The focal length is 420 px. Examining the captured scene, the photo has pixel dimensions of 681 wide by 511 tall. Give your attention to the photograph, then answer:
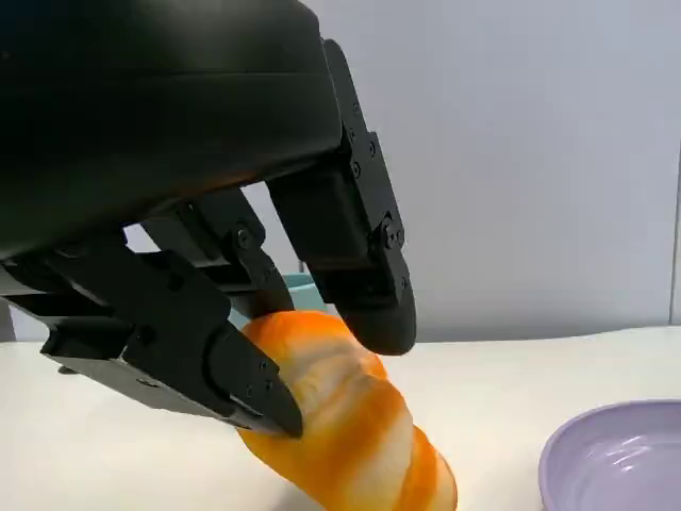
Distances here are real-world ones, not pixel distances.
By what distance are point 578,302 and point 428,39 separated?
32.7 centimetres

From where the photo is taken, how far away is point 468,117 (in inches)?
17.32

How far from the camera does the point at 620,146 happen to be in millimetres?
423

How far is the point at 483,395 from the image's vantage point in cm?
32.2

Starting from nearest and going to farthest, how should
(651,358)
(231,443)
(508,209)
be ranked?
1. (231,443)
2. (651,358)
3. (508,209)

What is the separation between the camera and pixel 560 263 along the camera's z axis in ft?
1.50

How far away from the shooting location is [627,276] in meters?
0.45

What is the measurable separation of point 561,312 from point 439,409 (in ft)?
0.79

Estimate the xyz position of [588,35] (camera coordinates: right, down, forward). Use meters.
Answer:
(0.238, -0.218, 0.406)

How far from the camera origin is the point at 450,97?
0.44 metres

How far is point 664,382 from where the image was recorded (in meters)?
0.32

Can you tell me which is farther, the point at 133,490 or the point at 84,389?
the point at 84,389

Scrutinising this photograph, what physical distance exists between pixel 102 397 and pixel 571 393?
0.39 meters

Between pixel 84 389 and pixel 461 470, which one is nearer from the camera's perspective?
pixel 461 470

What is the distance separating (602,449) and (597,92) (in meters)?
0.35

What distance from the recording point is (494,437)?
263 mm

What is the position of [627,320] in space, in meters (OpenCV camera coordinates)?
(0.310, 0.071, 0.457)
